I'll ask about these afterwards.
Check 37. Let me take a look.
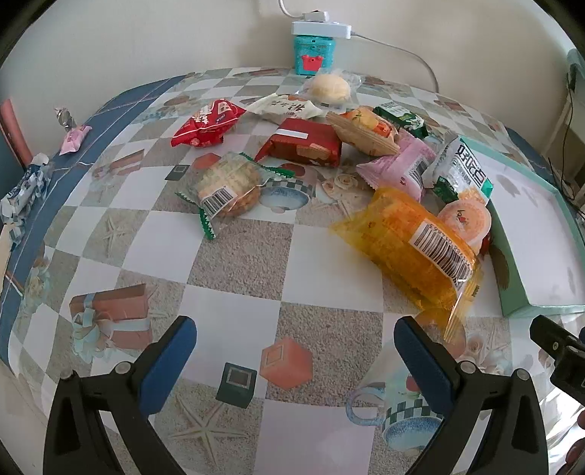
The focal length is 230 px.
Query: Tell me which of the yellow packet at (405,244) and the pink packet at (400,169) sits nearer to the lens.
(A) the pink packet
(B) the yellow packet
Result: B
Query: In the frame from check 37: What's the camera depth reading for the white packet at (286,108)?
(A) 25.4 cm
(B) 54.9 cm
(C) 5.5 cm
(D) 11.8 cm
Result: A
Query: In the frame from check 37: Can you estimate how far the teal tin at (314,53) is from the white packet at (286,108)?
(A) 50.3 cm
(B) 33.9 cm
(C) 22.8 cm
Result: C
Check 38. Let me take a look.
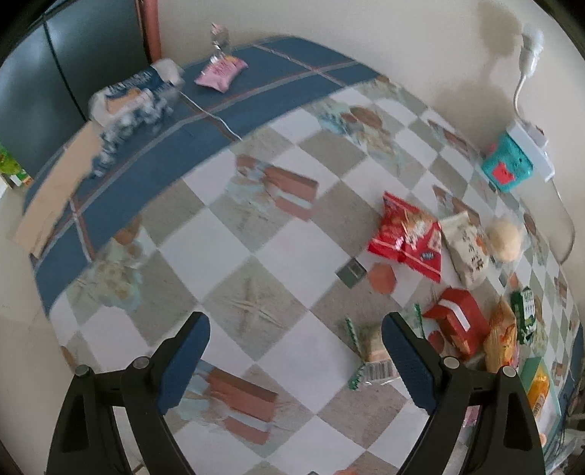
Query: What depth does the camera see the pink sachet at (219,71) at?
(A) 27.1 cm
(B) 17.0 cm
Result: A
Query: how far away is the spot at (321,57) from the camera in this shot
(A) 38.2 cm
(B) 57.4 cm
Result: A
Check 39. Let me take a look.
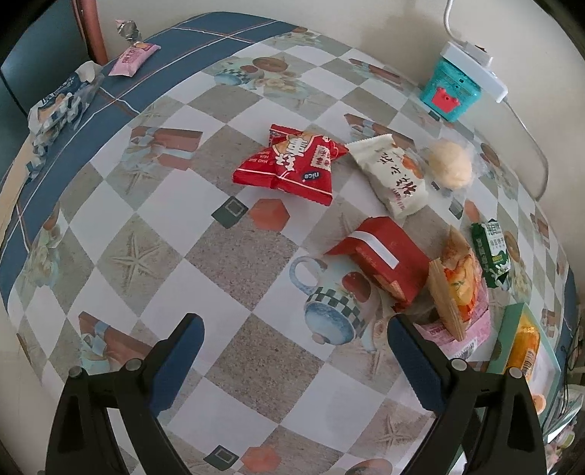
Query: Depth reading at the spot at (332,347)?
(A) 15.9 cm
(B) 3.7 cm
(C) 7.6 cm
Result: A
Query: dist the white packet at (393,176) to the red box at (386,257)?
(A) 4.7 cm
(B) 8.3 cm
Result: B
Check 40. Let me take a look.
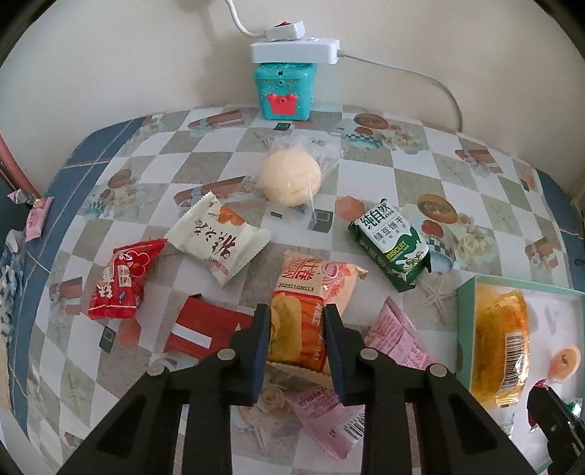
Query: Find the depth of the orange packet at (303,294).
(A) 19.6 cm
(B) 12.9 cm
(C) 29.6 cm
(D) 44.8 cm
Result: B
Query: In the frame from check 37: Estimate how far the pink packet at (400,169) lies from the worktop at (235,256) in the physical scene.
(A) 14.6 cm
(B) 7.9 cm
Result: A
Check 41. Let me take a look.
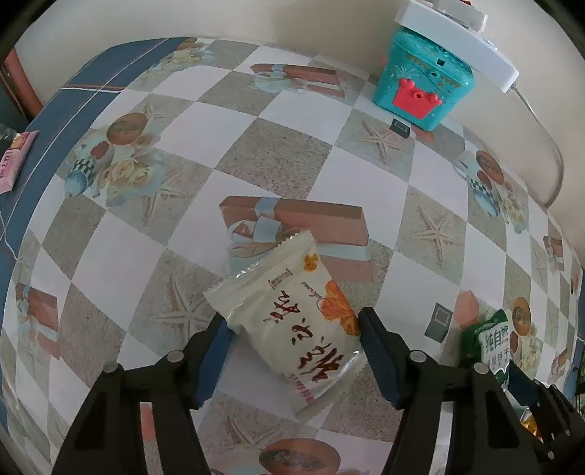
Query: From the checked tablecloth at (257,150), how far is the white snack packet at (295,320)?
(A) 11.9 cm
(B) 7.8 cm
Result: A
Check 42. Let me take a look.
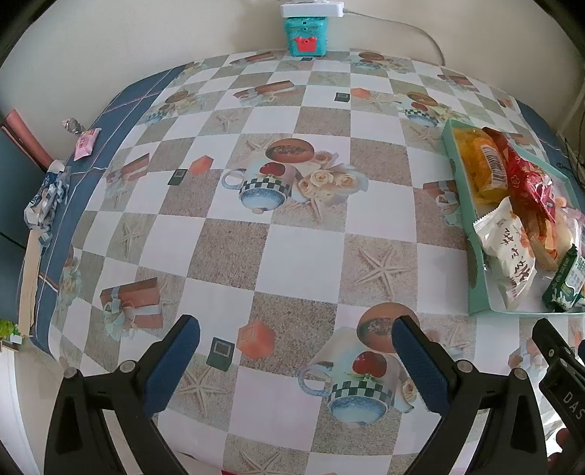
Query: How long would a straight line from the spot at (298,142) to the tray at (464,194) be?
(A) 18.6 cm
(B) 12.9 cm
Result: A
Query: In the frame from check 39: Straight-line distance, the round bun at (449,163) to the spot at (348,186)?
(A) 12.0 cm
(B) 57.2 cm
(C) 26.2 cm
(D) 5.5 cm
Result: A
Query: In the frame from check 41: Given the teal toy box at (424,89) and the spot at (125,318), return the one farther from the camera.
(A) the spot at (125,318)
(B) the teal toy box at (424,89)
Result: B
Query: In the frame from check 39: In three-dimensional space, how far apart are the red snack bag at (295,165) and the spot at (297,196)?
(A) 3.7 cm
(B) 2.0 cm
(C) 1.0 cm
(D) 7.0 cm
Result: A
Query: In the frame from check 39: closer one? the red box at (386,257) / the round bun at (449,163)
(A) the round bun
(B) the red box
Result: B
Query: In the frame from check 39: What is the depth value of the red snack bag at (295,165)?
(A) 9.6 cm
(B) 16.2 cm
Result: B
